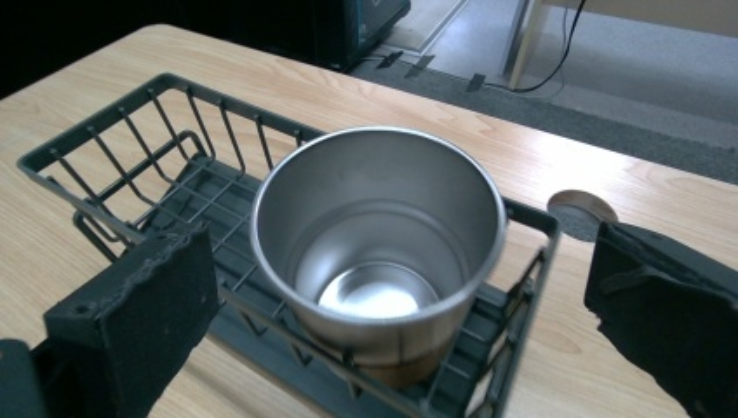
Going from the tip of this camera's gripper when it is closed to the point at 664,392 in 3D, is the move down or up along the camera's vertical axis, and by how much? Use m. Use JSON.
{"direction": "down", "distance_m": 0.092}

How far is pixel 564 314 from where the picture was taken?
0.230 m

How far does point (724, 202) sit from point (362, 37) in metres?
1.486

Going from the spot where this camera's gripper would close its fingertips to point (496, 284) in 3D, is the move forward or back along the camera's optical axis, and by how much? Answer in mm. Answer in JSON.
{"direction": "forward", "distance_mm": 132}

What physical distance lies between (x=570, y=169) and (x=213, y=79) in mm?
365

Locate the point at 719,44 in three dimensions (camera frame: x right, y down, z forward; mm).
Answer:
(1616, -755, 1736)

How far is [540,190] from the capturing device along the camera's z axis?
0.972 feet

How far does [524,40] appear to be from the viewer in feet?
4.567

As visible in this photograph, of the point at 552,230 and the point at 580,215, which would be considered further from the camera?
the point at 580,215

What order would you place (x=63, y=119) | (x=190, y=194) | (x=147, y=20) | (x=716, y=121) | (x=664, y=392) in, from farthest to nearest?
1. (x=716, y=121)
2. (x=147, y=20)
3. (x=63, y=119)
4. (x=190, y=194)
5. (x=664, y=392)

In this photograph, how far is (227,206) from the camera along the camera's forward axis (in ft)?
0.812

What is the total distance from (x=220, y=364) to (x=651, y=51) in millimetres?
2182

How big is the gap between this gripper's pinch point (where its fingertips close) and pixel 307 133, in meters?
0.101

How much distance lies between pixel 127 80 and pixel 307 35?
1074 mm

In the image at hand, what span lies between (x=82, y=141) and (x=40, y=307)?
0.407 feet

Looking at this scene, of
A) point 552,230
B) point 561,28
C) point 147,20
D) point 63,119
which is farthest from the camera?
point 561,28

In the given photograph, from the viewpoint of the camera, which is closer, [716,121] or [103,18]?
[103,18]

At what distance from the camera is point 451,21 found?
1941 mm

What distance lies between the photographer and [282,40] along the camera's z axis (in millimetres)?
1409

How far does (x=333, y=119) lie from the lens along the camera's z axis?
361 mm

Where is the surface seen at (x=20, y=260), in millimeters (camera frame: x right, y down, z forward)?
(-245, 37, 265)

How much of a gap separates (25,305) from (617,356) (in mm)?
365

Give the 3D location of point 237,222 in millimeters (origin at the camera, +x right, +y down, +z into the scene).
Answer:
(-84, 9, 242)

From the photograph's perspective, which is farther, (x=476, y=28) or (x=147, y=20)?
(x=476, y=28)

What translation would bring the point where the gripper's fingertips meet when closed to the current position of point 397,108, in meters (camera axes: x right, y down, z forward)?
(0.020, -0.104, 0.257)

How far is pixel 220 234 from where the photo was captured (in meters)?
0.238

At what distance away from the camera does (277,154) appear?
0.330m
